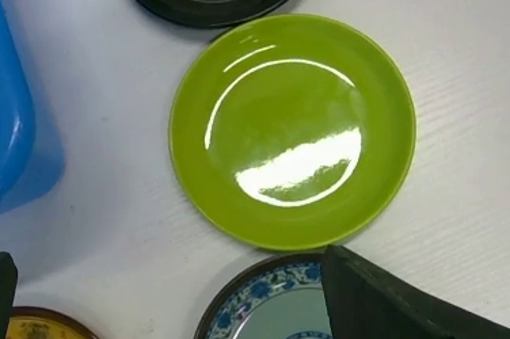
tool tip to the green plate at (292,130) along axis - 168 mm
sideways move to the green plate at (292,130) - right by 74 mm
